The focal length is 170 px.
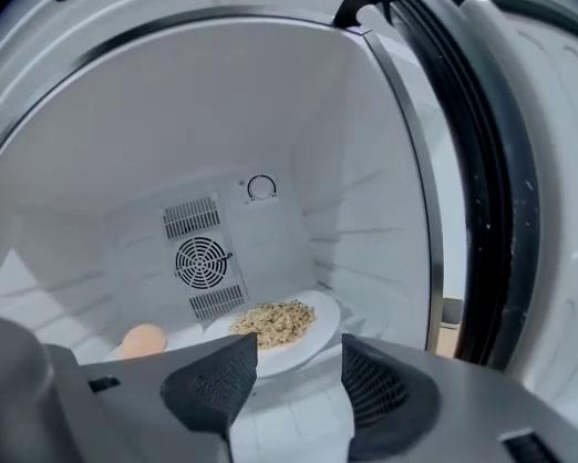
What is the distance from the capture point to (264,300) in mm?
262

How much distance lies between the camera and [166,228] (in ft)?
0.771

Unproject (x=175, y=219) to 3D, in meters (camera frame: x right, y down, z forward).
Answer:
(-0.178, -0.022, 0.238)

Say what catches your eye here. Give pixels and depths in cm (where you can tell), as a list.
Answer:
- fan grille (200, 260): 24.4 cm
- open fridge (113, 187)

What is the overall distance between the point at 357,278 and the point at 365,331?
54 millimetres

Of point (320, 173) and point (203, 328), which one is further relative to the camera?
point (203, 328)

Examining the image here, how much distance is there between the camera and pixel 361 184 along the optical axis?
0.406 feet

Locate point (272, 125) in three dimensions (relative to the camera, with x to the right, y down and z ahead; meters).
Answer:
(-0.019, -0.118, 0.174)

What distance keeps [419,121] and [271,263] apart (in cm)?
25.0

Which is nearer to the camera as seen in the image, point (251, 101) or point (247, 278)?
point (251, 101)

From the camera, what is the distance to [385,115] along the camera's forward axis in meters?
0.087

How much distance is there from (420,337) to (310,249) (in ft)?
0.627

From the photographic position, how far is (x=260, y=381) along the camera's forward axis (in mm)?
100

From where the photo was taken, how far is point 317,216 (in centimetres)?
21.4

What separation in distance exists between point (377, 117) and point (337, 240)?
122 mm

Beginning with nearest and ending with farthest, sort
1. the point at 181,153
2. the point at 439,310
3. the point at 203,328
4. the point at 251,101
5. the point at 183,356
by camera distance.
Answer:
1. the point at 183,356
2. the point at 439,310
3. the point at 251,101
4. the point at 181,153
5. the point at 203,328

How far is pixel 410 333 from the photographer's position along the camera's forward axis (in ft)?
0.325

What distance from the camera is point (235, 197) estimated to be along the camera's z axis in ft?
0.851
